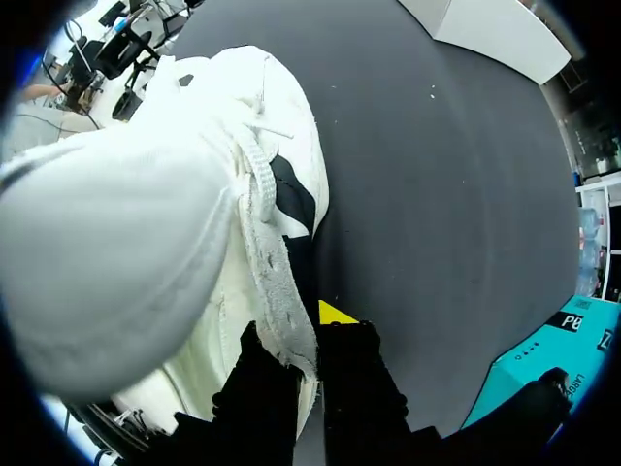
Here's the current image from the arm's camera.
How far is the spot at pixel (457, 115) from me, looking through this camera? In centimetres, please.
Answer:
14 centimetres
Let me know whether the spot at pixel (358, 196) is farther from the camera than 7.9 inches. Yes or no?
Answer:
No
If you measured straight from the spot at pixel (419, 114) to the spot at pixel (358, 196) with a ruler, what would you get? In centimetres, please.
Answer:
10 centimetres
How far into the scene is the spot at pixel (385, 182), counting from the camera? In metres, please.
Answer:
0.15 metres
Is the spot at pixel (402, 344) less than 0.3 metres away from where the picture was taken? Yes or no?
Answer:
Yes
